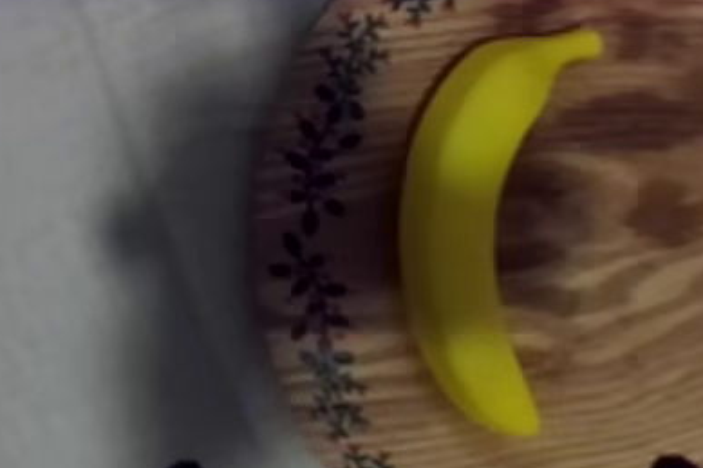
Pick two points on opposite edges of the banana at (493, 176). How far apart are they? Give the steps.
Actual size ~ 12.5 cm
Edge pixels: (454, 404), (517, 37)
Size in the image = sqrt((517 - 454)**2 + (404 - 37)**2) = 372 px
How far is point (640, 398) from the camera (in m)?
0.28
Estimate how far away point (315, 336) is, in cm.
24.1
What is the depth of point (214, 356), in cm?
24.4
